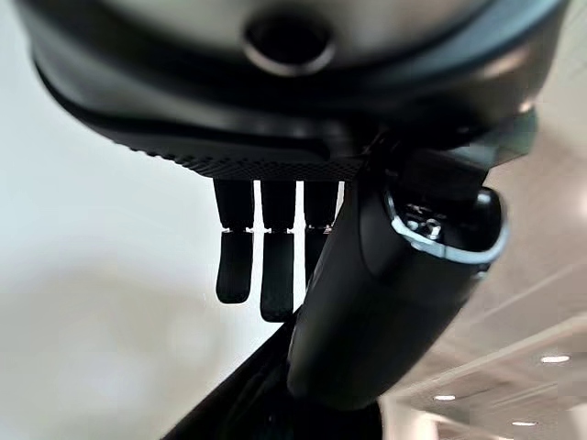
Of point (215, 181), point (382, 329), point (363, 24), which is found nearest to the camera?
point (363, 24)

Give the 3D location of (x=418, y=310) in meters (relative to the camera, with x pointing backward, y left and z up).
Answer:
(-0.058, -0.023, -0.017)

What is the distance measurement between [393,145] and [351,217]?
0.02m

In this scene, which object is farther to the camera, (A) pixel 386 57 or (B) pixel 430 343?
(B) pixel 430 343

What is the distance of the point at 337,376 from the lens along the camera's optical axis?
0.234 feet

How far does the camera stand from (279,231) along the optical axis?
14.5 cm

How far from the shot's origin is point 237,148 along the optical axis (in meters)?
0.06

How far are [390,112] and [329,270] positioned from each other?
0.04 metres

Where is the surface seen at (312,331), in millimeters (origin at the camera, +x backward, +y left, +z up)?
(-72, -1, -26)

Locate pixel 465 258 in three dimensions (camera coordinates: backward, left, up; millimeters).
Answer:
(-53, -30, -5)

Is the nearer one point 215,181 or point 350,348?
point 350,348

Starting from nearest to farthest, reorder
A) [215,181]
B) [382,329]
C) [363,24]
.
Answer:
[363,24]
[382,329]
[215,181]

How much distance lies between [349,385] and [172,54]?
0.08m

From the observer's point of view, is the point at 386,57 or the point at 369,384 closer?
the point at 386,57

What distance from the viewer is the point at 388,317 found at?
60 mm

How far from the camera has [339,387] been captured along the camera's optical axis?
73mm

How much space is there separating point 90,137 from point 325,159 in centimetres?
25.3

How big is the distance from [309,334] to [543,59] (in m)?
0.07

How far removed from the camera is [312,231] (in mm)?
141

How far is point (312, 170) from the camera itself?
0.08m

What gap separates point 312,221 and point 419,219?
8.7 cm

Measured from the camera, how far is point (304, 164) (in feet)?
0.23

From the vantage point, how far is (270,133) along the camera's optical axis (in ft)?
0.18
